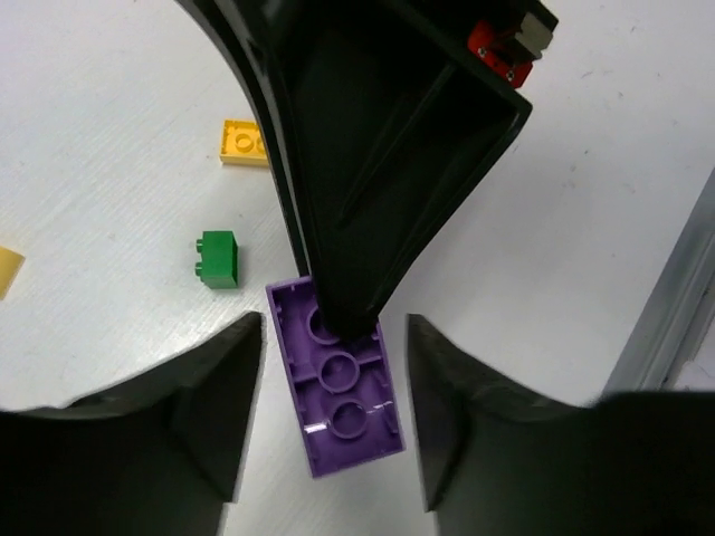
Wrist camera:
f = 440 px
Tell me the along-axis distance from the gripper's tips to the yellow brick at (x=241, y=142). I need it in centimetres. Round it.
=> 20 centimetres
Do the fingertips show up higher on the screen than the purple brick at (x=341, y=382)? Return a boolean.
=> true
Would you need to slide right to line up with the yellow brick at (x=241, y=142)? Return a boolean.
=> false
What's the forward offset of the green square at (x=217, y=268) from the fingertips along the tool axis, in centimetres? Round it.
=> 10 centimetres
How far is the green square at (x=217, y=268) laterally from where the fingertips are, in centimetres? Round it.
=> 8 centimetres left
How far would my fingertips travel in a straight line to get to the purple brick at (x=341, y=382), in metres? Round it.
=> 0.02 metres
